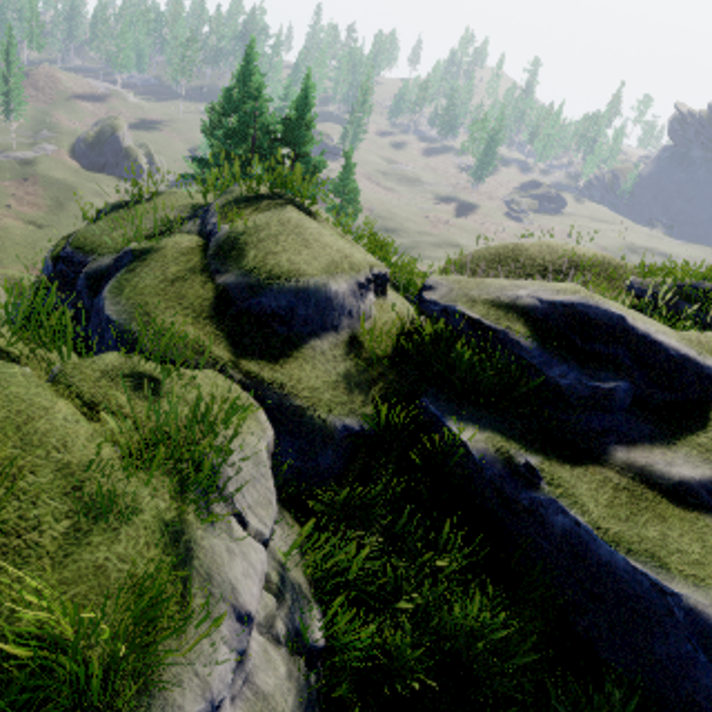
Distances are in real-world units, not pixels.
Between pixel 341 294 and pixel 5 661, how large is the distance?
6435mm

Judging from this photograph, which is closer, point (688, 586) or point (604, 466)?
point (688, 586)

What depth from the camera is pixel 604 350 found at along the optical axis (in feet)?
28.6

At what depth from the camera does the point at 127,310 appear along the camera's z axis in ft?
26.3

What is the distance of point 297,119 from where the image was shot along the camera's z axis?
36.7m

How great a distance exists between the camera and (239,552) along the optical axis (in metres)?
5.28

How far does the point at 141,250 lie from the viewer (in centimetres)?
959

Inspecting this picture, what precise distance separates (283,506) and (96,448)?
2946 millimetres

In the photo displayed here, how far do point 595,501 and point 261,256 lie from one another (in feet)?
15.4

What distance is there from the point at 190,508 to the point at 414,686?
9.52ft

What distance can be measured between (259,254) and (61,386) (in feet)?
12.7

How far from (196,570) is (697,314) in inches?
547

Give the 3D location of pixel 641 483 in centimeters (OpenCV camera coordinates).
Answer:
(285, 133, 754)

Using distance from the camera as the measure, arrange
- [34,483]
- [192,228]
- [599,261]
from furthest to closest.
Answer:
[599,261], [192,228], [34,483]

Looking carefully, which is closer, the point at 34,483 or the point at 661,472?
the point at 34,483

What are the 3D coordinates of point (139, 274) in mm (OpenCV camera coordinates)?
(-2786, -1010, 8877)

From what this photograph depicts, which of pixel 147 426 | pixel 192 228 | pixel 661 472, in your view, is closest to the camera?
pixel 147 426

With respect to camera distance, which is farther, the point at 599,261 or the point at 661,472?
the point at 599,261

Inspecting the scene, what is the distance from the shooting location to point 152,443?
510 centimetres

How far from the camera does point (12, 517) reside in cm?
409

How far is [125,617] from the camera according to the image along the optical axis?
11.8 ft

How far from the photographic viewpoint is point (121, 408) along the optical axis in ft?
17.9

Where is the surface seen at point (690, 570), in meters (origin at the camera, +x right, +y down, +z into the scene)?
(2.87, 1.90, 6.44)
